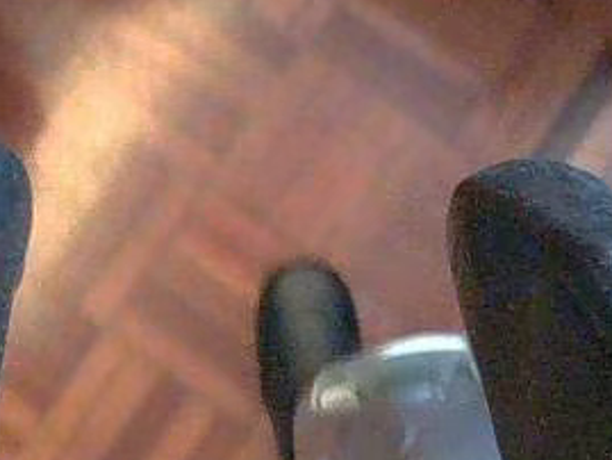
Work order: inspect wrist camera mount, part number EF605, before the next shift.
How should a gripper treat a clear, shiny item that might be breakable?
Grip gently and avoid squeezing
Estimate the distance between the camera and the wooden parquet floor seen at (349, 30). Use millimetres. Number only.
660
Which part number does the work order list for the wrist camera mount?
The work order lists part number EF605.
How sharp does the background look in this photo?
The background is blurry and lacks fine detail.
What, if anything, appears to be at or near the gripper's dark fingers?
A clear, shiny object with a rounded edge is right by the dark fingers.
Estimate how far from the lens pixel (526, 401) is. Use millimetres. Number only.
90
